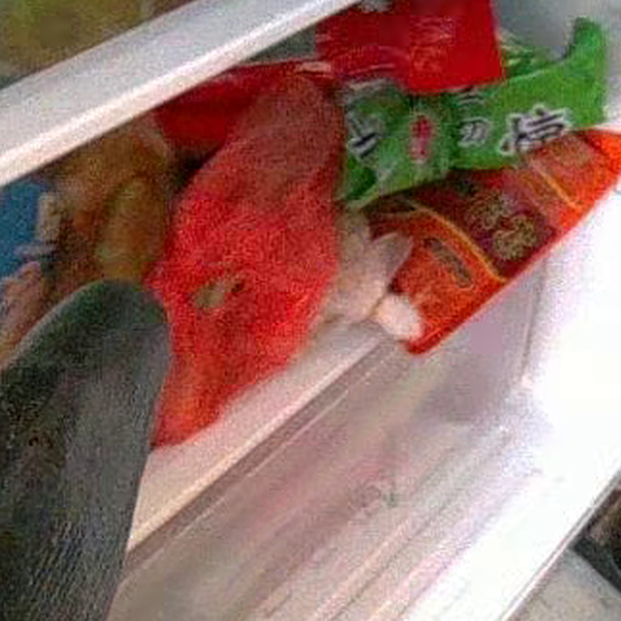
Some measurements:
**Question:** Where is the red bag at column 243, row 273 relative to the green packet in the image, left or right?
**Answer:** Left.

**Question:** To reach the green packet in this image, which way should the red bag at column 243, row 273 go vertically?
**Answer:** Up.

